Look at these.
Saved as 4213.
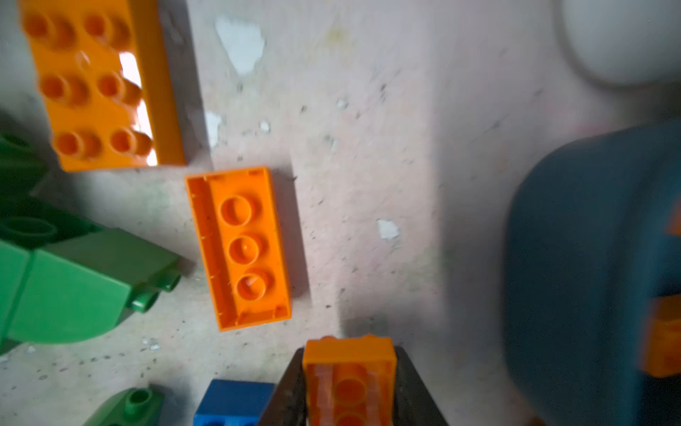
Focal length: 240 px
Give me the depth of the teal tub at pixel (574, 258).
Its depth is about 8.8 cm.

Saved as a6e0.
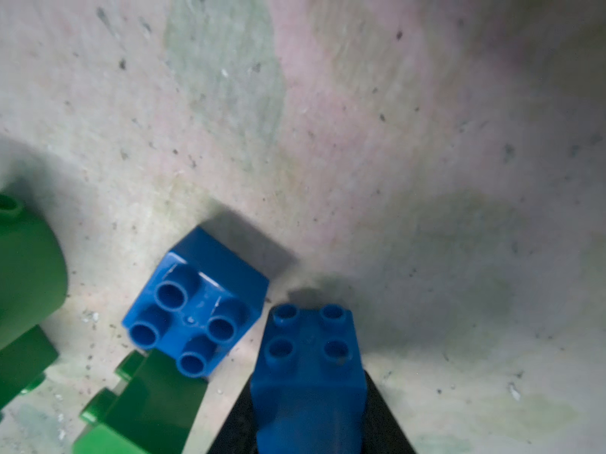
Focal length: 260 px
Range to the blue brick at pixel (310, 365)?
7.1 cm from the camera.

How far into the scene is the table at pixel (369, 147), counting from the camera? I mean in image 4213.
Close to 11.5 cm.

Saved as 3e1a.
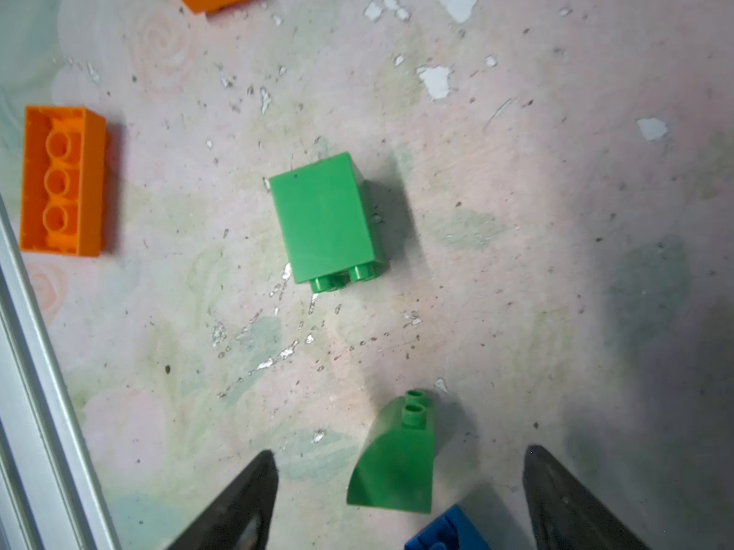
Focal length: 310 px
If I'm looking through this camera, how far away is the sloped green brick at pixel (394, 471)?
Close to 10.9 cm.

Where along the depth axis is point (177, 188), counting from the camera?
Its depth is about 16.3 cm.

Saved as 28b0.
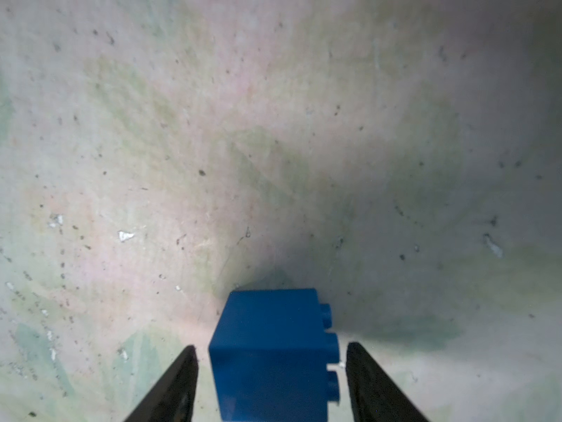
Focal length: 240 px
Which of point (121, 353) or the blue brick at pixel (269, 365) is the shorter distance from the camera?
The blue brick at pixel (269, 365) is closest.

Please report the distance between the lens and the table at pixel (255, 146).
Depth: 8.9 cm.

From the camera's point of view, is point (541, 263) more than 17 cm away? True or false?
false

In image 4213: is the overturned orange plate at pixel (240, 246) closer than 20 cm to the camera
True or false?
true

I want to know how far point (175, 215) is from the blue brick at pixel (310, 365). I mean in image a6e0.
I'd say 6.2 cm.

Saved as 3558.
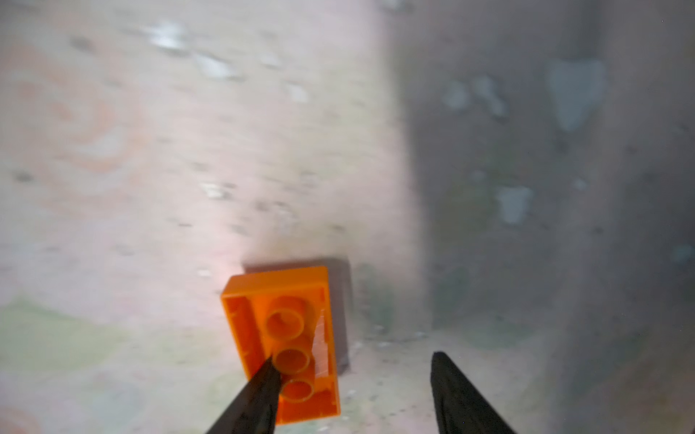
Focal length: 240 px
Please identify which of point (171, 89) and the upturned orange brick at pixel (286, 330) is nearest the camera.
Closer: point (171, 89)

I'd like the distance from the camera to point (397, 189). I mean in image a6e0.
About 8.3 cm from the camera.

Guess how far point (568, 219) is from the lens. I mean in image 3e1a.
Roughly 12.8 cm from the viewpoint.

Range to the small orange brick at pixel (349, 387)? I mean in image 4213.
Roughly 8.1 cm from the viewpoint.

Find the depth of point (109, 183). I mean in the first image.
Roughly 10.2 cm from the viewpoint.

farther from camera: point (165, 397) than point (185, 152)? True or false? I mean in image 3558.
true

